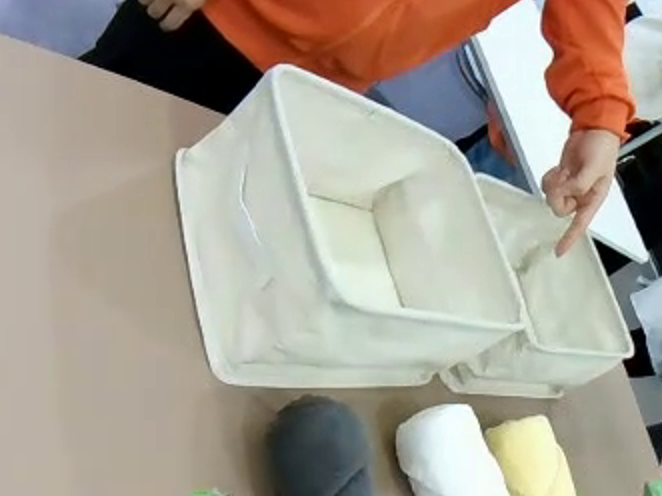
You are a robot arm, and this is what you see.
estimated 3D distance, the spot at (395, 259) to the spot at (391, 145) ... 13cm
distance the spot at (515, 39) to the spot at (383, 489) ... 135cm
the spot at (647, 189)–the spot at (517, 147) distance ... 322cm
lens-to-spot at (391, 145) distance ... 72cm
depth of the spot at (535, 367) ... 76cm
camera depth of the spot at (517, 147) ... 134cm
depth of the spot at (515, 39) ... 169cm
the spot at (383, 489) depth value ... 62cm
